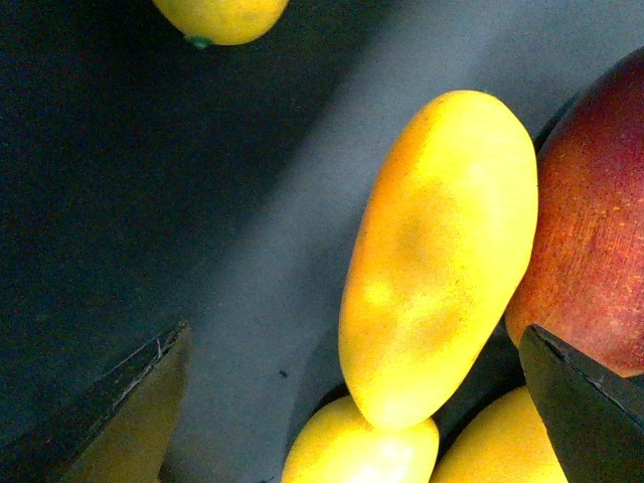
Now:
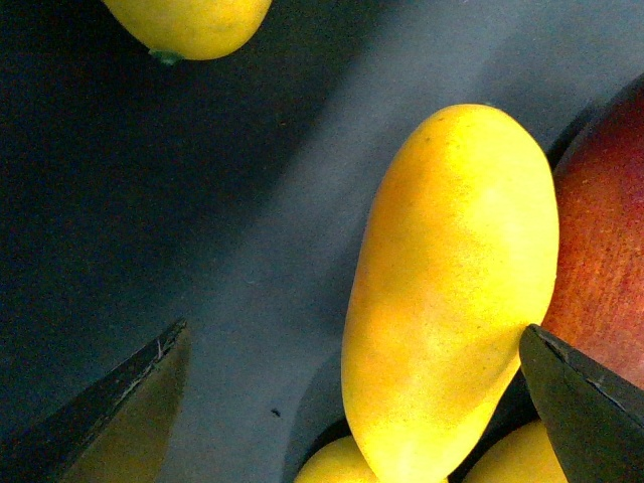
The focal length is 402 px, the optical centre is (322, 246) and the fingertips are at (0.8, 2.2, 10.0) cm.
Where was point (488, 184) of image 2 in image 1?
[474, 158]
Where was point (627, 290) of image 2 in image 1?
[594, 249]
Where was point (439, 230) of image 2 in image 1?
[428, 197]
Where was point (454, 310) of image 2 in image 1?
[437, 267]
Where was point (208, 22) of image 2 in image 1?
[236, 10]
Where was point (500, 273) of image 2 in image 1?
[480, 234]
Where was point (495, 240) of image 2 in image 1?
[477, 207]
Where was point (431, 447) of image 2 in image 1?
[414, 390]
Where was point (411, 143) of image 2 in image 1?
[410, 124]
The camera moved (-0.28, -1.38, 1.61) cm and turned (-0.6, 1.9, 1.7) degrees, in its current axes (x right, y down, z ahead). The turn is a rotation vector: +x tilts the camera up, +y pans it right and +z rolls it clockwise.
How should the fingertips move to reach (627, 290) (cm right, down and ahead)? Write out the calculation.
Same point in image 1: (594, 249)
Lens distortion: small
Without the rotation = (594, 249) rotated by (0.6, -1.9, -1.7) degrees = (575, 237)
Disparity in y = 237 - 290 = -53 px
Pixels from centre = 237 - 246 = -9 px
Depth = (focal length * move down - pixels from centre * move ahead) / disparity = (402 * (-1.38) - (-9) * 1.61) / (-53) = (-554.76 - (-14.49)) / (-53) = -540.27 / (-53) = 10.2 cm
Right of the camera = (x - centre x) * depth / focal length = (627 - 322) * 10.2 / 402 = 7.7 cm
Down from the camera = (y - centre y) * depth / focal length = (290 - 246) * 10.2 / 402 = 1.1 cm
From the fingertips = (right, down, depth) - fingertips = (7.7, 1.1, 10.2) - (0.8, 2.2, 10.0) = (6.9, -1.1, 0.2) cm
If I closed now, would that point be between the fingertips? no
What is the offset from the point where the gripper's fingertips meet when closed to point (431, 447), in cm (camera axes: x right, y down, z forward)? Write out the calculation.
Same point in image 1: (414, 390)
Lens distortion: small
Without the rotation = (414, 390) rotated by (0.6, -1.9, -1.7) degrees = (404, 382)
Disparity in y = 382 - 447 = -65 px
Pixels from centre = 382 - 246 = 136 px
Depth = (focal length * move down - pixels from centre * move ahead) / disparity = (402 * (-1.38) - 136 * 1.61) / (-65) = (-554.76 - 218.96) / (-65) = -773.72 / (-65) = 11.9 cm
Right of the camera = (x - centre x) * depth / focal length = (431 - 322) * 11.9 / 402 = 3.2 cm
Down from the camera = (y - centre y) * depth / focal length = (447 - 246) * 11.9 / 402 = 6.0 cm
From the fingertips = (right, down, depth) - fingertips = (3.2, 6.0, 11.9) - (0.8, 2.2, 10.0) = (2.4, 3.8, 1.9) cm
If I closed now, would that point be between the fingertips? no
